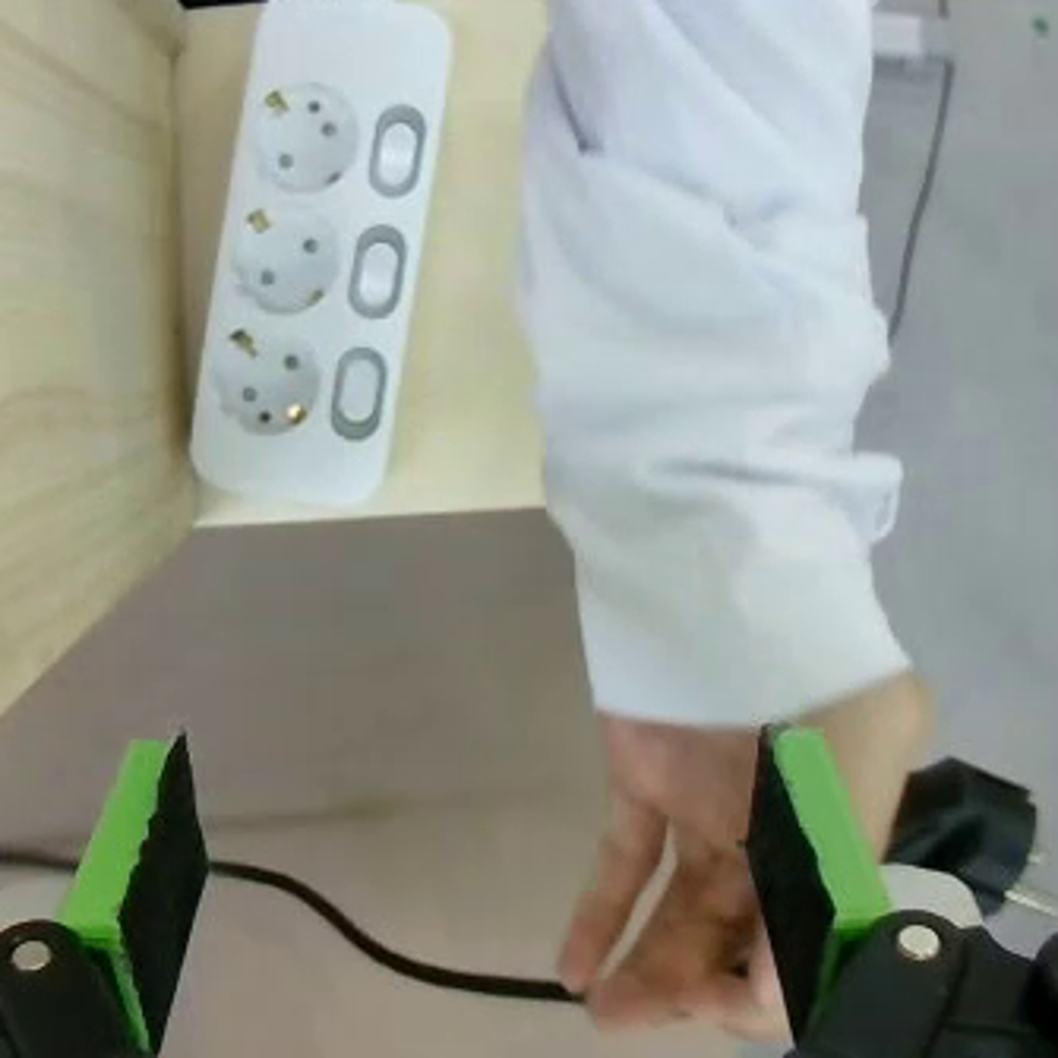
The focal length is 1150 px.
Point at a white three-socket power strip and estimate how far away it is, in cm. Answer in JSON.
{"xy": [352, 64], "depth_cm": 37.5}
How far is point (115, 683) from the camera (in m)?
0.492
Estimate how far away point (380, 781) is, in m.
0.499
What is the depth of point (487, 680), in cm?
49.4
